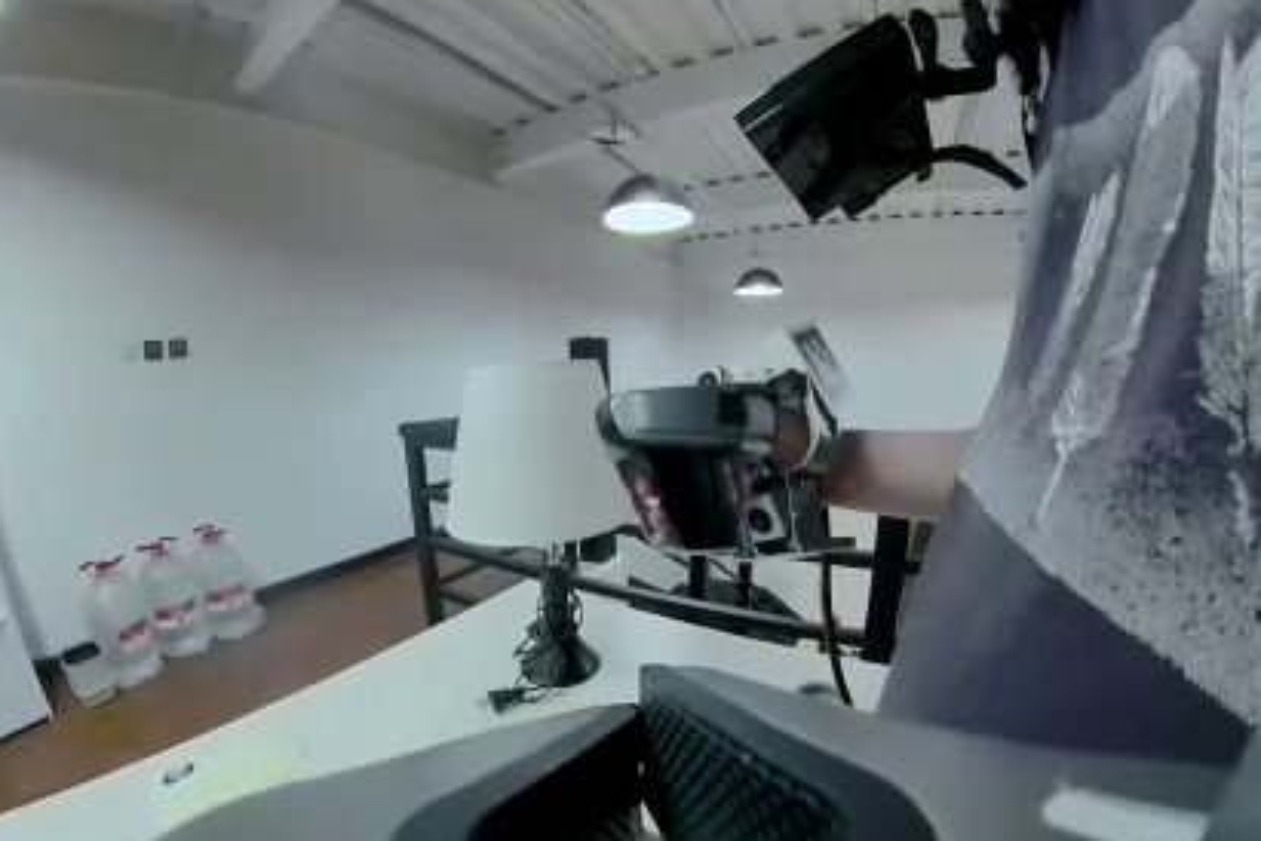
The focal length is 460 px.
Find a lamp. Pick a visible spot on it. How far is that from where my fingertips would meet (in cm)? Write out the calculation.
Where the fingertips would meet: at (654, 668), depth ≈ 11.0 cm
Lamp: at (538, 483), depth ≈ 42.5 cm
Forward = object depth - fingertip depth = 42.5 - 11.0 = 31.5 cm
Right of the fingertips ≈ -8.6 cm
Down from the fingertips ≈ -2.7 cm
Distance = √(forward² + right² + down²) = √(31.5² + (-8.6)² + (-2.7)²) = 32.8 cm
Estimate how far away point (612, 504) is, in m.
0.448
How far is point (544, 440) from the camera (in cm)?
43.0
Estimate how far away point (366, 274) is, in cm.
250.7
